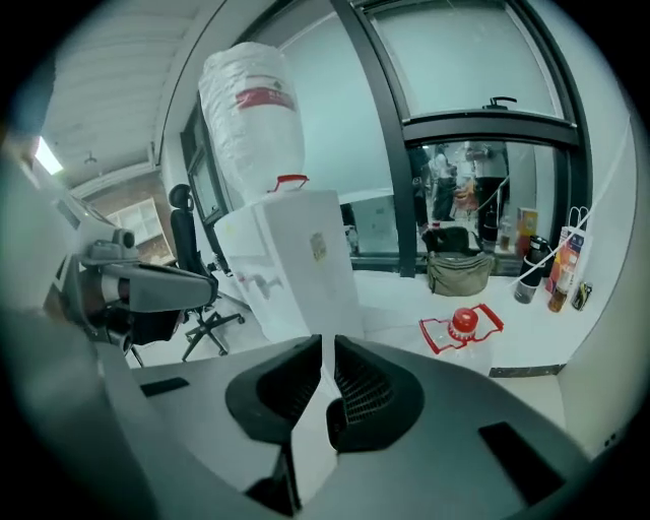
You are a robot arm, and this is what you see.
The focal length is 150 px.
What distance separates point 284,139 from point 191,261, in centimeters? 106.1
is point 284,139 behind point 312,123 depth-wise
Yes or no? no
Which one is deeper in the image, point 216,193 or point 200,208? point 200,208
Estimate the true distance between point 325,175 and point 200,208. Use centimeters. 218.9
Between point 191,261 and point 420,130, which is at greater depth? point 191,261
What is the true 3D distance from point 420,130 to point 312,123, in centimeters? 57.0
